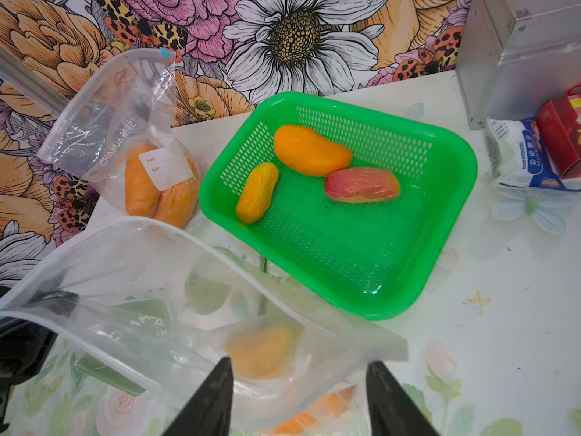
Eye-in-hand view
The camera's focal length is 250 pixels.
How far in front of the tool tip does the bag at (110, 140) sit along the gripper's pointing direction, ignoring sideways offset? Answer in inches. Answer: 12.5 inches.
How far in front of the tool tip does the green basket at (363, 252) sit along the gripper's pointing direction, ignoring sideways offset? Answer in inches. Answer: 10.8 inches.
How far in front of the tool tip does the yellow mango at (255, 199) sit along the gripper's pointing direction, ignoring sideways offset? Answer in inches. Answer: 14.1 inches.
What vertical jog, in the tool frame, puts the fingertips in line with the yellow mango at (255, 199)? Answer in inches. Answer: In gripper coordinates, the vertical correction needed to align with the yellow mango at (255, 199) is 2.9 inches down.
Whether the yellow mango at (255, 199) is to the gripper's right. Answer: no
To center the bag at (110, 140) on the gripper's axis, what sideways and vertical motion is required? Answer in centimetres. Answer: The in-plane displacement from the gripper axis to the bag at (110, 140) amounts to 28.3 centimetres to the left and 2.9 centimetres up.
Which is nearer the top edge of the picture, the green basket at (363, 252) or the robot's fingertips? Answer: The green basket at (363, 252) is closer to the top edge than the robot's fingertips.
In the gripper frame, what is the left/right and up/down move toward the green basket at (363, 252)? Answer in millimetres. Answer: Move 100 millimetres to the right and 126 millimetres down.
